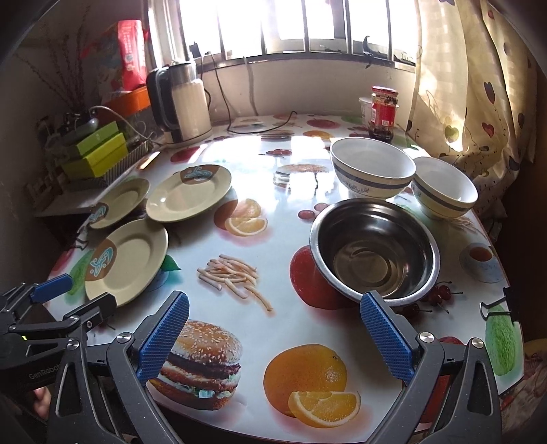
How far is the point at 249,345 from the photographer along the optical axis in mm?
158

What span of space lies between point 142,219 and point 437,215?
1.365 ft

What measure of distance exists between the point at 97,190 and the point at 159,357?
595 mm

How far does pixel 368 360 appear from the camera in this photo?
0.14 meters

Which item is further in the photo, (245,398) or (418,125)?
(418,125)

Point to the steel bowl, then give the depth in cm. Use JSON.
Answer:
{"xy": [374, 249], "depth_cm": 21.0}

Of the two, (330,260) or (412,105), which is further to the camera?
(412,105)

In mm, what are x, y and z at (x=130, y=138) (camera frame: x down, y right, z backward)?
(-304, -462, -514)

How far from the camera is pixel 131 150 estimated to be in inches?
20.63

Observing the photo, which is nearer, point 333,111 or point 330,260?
point 330,260

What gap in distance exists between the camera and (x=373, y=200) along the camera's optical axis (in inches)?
8.37

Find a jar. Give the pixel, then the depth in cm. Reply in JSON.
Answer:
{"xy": [385, 113], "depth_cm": 37.5}

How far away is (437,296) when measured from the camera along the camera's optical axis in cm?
16.0

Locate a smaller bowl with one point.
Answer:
(444,191)

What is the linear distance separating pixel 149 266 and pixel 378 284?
0.25m

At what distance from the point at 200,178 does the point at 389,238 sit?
0.996 feet

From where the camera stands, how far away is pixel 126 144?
49.6 cm

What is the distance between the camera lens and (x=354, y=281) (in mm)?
188

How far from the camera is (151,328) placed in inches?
2.84

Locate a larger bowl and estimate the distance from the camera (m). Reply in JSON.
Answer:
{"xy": [373, 167], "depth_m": 0.253}

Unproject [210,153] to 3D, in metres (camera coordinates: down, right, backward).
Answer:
(-0.178, -0.141, -0.437)
